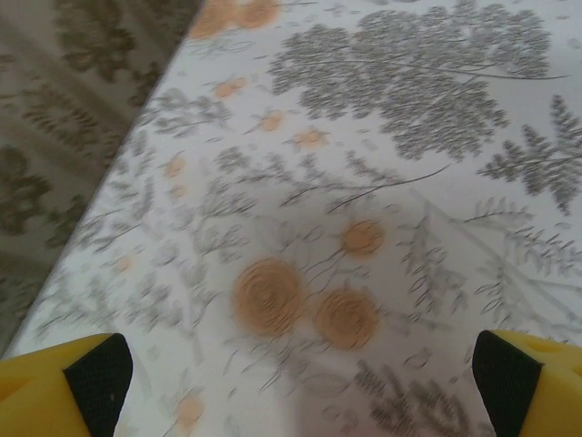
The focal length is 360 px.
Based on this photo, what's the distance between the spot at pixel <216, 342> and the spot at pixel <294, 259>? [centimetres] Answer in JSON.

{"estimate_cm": 5.7}

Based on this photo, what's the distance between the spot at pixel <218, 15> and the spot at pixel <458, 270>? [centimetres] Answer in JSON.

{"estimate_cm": 24.7}

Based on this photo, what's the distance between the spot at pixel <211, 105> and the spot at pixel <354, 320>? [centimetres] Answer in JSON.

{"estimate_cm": 16.6}

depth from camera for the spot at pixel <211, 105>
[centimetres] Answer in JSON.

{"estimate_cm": 23.7}

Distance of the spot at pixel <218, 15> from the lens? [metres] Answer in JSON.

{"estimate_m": 0.268}

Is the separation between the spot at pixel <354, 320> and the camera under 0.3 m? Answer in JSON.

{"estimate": true}

